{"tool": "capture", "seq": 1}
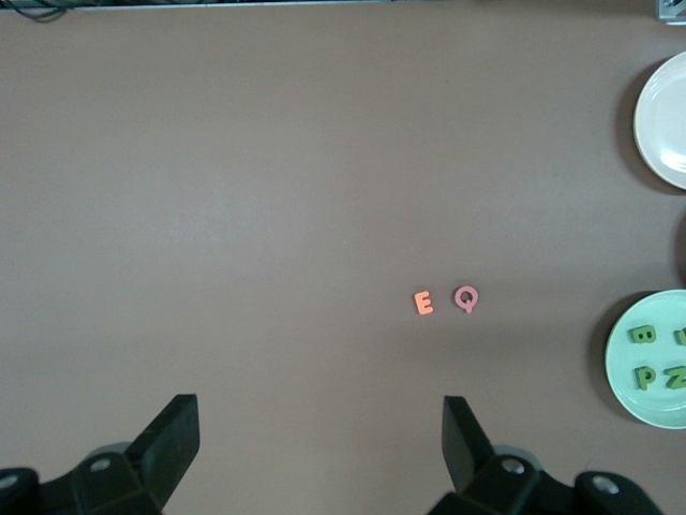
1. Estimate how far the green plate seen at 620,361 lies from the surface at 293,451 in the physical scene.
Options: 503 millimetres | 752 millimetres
503 millimetres
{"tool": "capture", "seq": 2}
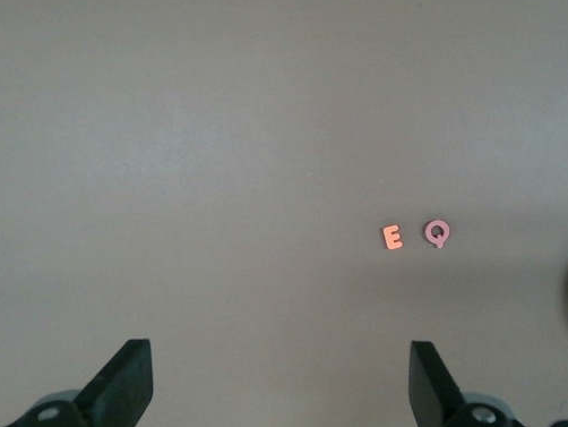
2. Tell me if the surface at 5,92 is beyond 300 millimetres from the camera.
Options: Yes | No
Yes
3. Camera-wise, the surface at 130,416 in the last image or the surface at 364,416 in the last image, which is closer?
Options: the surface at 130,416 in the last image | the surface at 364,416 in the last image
the surface at 130,416 in the last image
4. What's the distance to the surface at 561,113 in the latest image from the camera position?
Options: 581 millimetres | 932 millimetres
581 millimetres
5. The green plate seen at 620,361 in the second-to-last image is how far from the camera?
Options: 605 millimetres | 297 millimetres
605 millimetres
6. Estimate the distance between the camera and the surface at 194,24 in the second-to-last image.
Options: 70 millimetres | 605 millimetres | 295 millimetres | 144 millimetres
605 millimetres
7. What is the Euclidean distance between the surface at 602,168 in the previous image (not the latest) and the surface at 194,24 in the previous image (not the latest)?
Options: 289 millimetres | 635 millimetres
635 millimetres
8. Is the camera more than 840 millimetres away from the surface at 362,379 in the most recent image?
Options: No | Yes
No
